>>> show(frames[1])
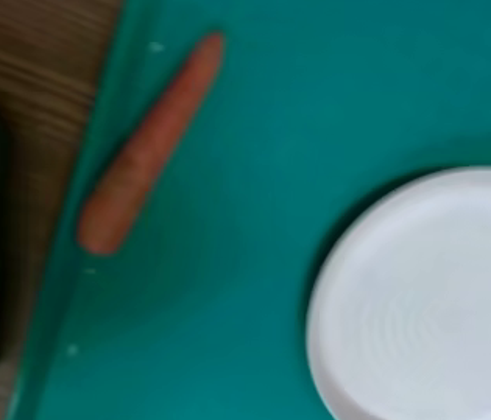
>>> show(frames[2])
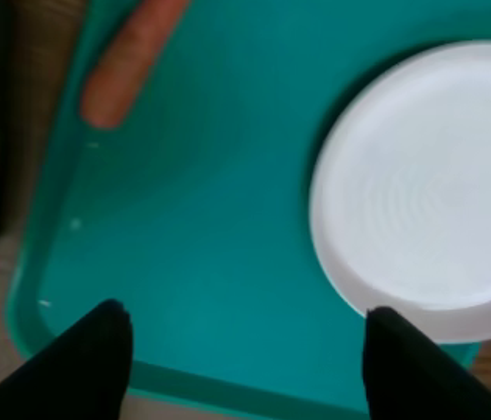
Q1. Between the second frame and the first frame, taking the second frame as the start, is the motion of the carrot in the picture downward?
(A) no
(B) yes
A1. (B) yes

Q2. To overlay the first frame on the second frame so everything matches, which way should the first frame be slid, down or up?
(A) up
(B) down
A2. (A) up

